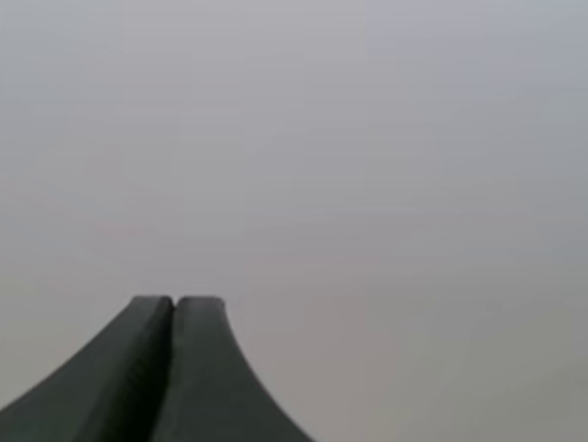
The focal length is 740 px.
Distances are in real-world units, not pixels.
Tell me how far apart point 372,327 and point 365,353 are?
2.0 cm

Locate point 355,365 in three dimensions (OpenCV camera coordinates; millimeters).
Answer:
(42, 99, 525)

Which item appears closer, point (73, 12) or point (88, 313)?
point (73, 12)

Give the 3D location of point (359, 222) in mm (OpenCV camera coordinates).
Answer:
(44, 1, 505)

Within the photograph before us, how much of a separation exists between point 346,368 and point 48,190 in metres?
0.240

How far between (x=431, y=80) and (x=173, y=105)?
17.2cm

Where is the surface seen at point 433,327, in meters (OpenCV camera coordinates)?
(0.094, 0.072, 0.518)

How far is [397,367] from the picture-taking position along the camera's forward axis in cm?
52.5

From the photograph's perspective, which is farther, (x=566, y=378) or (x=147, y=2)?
(x=566, y=378)

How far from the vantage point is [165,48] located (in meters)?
0.482

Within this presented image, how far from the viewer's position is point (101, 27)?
47.8cm

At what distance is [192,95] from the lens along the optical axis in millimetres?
489

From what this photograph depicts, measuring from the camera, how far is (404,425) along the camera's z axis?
1.748 feet

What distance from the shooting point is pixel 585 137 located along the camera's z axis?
0.491 metres

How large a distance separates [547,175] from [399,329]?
0.143 meters

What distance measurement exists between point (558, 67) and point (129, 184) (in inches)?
11.65

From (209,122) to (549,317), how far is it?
10.42 inches

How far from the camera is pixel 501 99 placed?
0.487m

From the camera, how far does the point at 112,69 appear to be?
1.590 feet

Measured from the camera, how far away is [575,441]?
53.1cm
